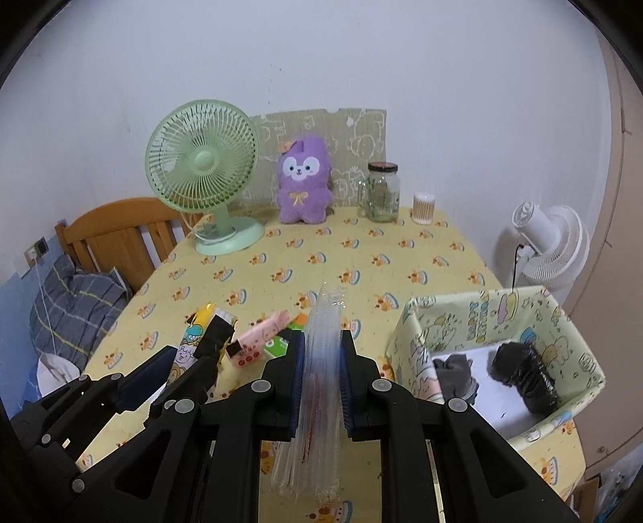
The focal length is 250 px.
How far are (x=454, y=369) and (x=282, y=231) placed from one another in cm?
47.9

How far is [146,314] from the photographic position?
35.4cm

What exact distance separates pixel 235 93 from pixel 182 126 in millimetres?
297

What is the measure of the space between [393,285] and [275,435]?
0.352m

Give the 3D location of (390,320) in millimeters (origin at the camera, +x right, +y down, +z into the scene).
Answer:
(96, 60, 327)

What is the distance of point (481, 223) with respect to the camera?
674 mm

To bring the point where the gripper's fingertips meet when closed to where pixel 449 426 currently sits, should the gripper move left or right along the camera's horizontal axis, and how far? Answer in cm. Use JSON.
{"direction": "right", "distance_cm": 3.8}

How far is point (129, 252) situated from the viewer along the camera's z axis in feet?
2.520

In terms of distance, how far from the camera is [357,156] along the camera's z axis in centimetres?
59.9

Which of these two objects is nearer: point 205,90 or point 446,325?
point 446,325

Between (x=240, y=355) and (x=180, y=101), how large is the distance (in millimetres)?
704

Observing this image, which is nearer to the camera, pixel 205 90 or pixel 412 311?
pixel 412 311

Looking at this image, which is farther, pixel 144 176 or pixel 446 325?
pixel 144 176

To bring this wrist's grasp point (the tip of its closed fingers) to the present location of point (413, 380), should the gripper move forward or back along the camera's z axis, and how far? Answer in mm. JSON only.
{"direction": "forward", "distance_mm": 42}

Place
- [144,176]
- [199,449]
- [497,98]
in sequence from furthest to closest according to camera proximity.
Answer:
[144,176] → [497,98] → [199,449]

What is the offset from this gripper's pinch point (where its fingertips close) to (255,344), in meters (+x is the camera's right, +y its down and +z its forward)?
(-0.077, 0.044, 0.150)

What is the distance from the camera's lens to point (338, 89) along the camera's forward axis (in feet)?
1.624

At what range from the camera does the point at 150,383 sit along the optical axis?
0.109m

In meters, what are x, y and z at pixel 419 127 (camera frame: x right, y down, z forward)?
(0.265, -0.393, 0.535)

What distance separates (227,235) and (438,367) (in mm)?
492

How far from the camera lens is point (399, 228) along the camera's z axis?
1.820 feet

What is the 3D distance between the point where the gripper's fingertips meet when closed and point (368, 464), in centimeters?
15.2

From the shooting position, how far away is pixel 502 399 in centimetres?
19.4

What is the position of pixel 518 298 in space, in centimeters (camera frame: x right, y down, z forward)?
(22.1, 2.5, 20.9)

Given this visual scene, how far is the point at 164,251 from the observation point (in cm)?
76.0

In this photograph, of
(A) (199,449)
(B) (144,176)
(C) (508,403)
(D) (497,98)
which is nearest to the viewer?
(A) (199,449)

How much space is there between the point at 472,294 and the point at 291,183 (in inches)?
18.56
